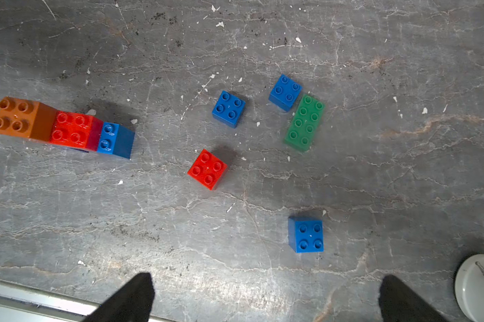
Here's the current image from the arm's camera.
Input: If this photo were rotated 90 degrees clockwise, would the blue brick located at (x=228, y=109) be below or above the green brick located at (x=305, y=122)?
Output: Above.
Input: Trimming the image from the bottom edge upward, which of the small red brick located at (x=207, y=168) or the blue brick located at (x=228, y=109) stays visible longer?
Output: The blue brick.
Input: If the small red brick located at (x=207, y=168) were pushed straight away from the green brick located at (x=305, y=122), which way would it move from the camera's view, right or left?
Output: Left.
